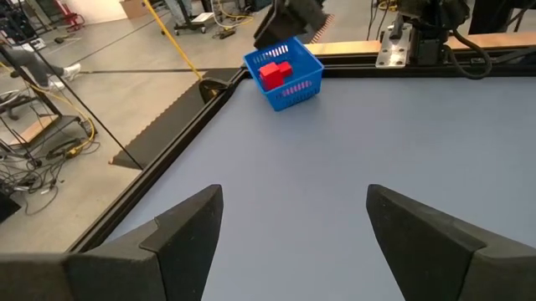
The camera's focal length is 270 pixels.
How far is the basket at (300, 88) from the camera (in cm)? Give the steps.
True span ≈ 12.0 cm
Edge pixels: (258, 86), (315, 57)
Span in the image = √((315 − 258)² + (86 − 57)²) = 64 px
Depth = focal length × true span ÷ span in the image = 270 × 12.0 ÷ 64 = 50.6 cm
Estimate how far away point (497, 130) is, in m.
0.34
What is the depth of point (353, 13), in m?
3.12
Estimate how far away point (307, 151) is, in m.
0.40
